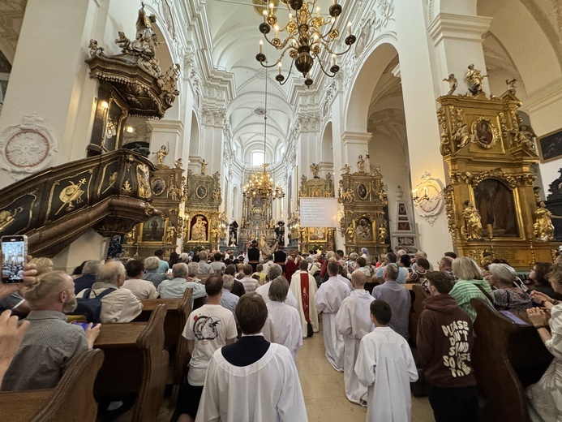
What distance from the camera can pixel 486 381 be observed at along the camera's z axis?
6.61ft

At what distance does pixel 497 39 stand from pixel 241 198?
2415 centimetres

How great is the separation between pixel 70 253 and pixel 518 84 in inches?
577

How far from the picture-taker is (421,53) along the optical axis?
5824 millimetres

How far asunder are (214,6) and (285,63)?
242 inches

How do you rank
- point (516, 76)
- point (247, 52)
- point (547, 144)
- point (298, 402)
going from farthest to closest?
1. point (247, 52)
2. point (516, 76)
3. point (547, 144)
4. point (298, 402)

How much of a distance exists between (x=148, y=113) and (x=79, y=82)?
148 cm

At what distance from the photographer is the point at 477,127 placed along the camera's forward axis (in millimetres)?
5035

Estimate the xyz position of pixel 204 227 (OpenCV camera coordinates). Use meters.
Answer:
(-3.74, 0.82, 12.40)

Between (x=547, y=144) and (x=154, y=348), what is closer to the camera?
(x=154, y=348)

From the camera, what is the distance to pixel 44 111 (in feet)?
13.1

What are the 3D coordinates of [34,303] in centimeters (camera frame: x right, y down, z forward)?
(-126, 47, 129)

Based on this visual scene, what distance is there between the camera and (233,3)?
13.5 metres

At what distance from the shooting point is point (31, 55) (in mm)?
4062

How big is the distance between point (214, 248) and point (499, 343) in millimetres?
11688

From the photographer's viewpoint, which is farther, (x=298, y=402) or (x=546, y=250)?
(x=546, y=250)

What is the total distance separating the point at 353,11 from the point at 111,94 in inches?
371

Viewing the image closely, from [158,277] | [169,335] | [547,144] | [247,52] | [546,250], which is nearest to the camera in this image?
[169,335]

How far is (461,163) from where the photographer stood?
191 inches

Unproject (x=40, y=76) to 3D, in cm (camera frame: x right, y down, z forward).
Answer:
(-382, -214, 403)

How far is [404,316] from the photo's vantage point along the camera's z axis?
9.87 ft

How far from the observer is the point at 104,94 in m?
4.72

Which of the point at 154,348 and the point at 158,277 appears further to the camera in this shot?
the point at 158,277
